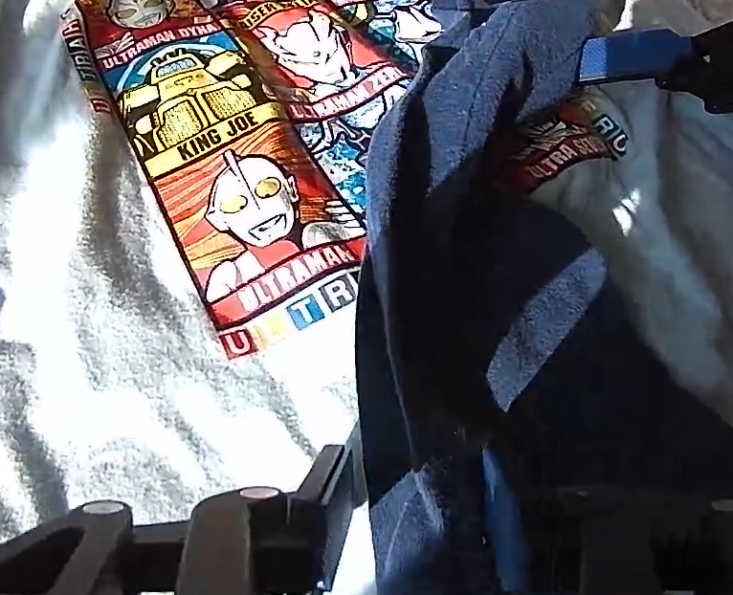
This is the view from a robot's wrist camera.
3D dist the spot at pixel <325, 432> to the spot at pixel <551, 344>:
6.8 centimetres
distance from camera to the spot at pixel <16, 335>:
18.6 centimetres
Euclidean the spot at pixel <308, 556>–the spot at pixel <16, 335>:
12.8 centimetres
the spot at pixel <231, 102> range from camera:
24.6 centimetres
the spot at pixel <325, 432> range from camera:
17.9 centimetres
